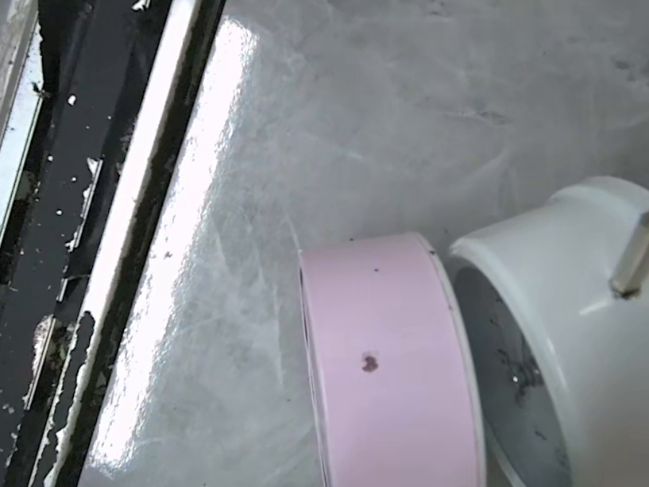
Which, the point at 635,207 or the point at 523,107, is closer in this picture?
the point at 635,207

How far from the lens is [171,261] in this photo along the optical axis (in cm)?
20.8

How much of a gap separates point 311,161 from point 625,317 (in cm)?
12.0

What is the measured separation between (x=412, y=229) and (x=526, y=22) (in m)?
0.082

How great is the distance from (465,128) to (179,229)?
11.4 cm

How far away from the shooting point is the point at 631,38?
0.196m

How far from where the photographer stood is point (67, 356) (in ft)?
0.691

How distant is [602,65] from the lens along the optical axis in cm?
19.7

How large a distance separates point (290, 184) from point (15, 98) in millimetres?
113

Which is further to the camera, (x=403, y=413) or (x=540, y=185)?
(x=540, y=185)

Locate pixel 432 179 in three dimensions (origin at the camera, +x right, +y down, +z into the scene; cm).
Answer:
(4.1, -2.2, 20.1)

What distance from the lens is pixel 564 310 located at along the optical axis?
12.1cm

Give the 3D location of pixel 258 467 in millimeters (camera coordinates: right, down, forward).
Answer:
(-26, 81, 207)

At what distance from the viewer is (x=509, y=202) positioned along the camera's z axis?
200 millimetres

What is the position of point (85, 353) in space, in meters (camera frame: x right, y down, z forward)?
(-0.094, 0.040, 0.210)

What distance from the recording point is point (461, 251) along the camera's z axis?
0.468ft

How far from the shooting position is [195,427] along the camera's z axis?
20.8 centimetres

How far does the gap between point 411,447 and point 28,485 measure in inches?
6.87

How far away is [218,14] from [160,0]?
0.023m

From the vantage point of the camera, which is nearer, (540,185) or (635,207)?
(635,207)

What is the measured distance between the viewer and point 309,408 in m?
0.205
